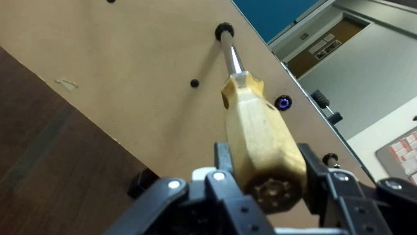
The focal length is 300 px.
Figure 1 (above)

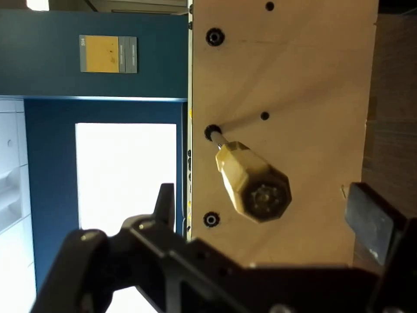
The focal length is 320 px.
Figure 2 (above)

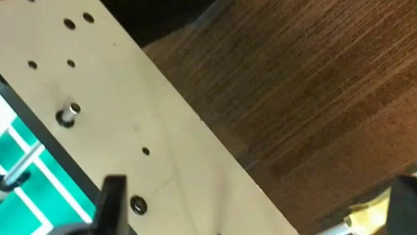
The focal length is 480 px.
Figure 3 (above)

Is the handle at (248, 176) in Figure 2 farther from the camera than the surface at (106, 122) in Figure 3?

no

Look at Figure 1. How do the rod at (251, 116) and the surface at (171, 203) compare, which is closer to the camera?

the surface at (171, 203)

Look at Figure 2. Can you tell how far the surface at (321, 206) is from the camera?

approximately 56.8 cm

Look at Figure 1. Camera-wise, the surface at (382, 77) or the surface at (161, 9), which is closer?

the surface at (161, 9)

